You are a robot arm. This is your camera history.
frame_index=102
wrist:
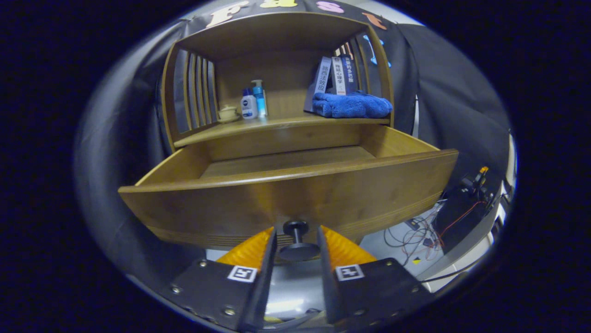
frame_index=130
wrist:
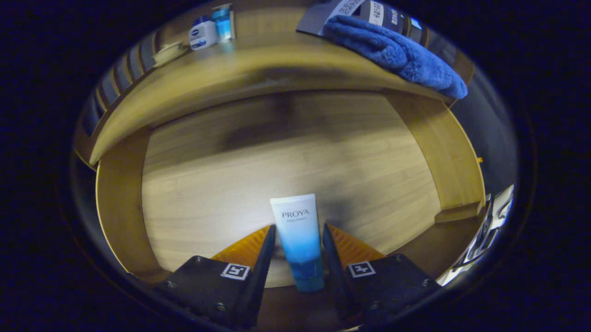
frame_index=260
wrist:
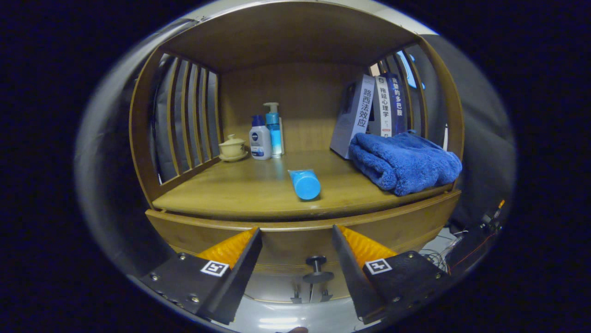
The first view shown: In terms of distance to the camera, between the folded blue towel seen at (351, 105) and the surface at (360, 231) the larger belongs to the folded blue towel seen at (351, 105).
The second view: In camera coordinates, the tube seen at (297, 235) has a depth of 12.6 cm.
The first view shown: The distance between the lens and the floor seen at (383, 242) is 78.8 cm.
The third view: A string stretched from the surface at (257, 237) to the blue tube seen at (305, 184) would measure 8.5 cm.
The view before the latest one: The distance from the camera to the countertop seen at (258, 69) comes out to 7.2 cm.
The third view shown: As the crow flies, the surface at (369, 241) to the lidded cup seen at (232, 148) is 39.7 cm.
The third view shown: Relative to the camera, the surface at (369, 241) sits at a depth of 10.1 cm.
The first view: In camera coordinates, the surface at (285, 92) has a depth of 54.1 cm.
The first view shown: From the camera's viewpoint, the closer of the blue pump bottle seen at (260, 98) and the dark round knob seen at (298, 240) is the dark round knob.
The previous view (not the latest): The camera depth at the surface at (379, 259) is 7.2 cm.
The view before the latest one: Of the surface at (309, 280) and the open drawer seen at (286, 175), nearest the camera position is the surface at (309, 280).
